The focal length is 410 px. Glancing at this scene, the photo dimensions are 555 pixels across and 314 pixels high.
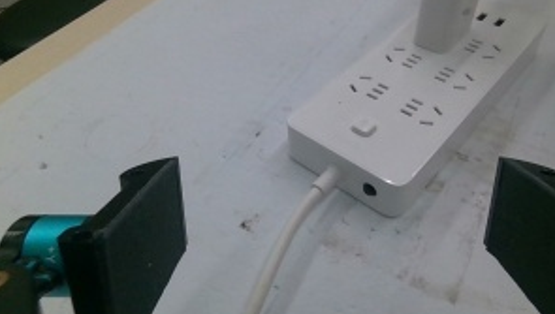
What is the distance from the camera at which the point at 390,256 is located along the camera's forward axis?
0.711ft

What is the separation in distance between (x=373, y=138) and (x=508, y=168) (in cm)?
14.1

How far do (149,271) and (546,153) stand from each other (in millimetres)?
264

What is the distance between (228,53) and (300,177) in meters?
0.158

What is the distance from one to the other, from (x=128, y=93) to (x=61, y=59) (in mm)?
114

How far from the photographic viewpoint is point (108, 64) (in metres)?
0.371

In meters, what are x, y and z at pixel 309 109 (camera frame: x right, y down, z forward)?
(0.021, -0.029, 0.259)

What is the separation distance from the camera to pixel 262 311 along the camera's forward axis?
8.02 inches

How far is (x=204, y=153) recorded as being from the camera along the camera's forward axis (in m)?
0.284

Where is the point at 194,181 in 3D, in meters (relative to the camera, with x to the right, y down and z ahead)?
(-0.053, 0.016, 0.268)

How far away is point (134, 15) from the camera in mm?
429

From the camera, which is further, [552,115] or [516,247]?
[552,115]

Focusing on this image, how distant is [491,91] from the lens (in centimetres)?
26.1

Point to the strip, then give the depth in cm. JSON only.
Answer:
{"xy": [412, 111], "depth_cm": 25.0}

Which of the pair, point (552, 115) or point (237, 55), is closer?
point (552, 115)

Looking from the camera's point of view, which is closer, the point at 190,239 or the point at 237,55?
the point at 190,239

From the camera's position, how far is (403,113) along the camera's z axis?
25.0 cm

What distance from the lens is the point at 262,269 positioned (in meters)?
0.215
